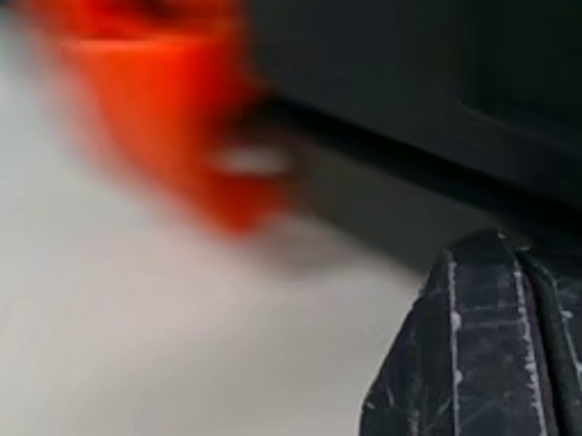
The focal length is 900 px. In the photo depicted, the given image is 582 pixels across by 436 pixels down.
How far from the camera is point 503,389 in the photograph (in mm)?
65

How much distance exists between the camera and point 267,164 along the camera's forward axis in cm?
13.1

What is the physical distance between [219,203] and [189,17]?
0.028m

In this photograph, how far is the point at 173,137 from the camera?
0.125 metres

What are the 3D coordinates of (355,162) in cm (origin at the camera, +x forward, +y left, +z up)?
(11.8, -0.9, 0.7)

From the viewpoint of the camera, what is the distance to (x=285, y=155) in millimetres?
128

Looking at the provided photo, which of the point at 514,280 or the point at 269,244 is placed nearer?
the point at 514,280

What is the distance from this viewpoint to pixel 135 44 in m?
0.120

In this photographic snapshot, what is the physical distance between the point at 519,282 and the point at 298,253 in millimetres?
56

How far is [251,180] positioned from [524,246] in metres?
0.049

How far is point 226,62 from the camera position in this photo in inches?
4.78

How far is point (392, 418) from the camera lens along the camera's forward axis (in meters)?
0.067

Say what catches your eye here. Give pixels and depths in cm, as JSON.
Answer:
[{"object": "latch", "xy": [153, 76], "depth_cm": 12.0}]

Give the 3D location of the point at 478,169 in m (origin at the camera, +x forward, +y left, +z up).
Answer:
(0.100, -0.021, 0.006)

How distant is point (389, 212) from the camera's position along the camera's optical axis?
117mm

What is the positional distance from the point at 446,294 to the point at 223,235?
0.210 feet
